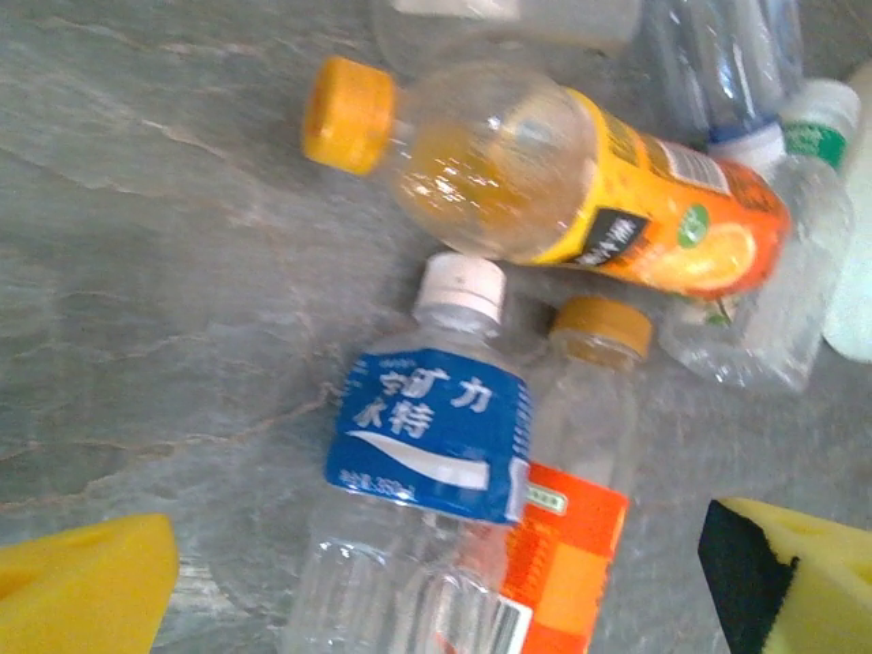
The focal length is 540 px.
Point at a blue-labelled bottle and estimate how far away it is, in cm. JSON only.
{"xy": [403, 568], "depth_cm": 14.8}
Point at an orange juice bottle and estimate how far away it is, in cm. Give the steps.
Position in the image: (507, 164)
Edge pixels: (506, 258), (580, 94)
Size in the image = sqrt((580 - 506)**2 + (258 - 94)**2) = 180 px
True size ~ 5.8 cm
Depth = focal length * true size / size in the image = 540 * 5.8 / 180 = 17.4 cm
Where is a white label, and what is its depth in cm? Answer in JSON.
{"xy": [512, 619], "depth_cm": 18.2}
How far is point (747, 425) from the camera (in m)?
0.35
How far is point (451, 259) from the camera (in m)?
0.19
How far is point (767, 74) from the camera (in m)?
0.23
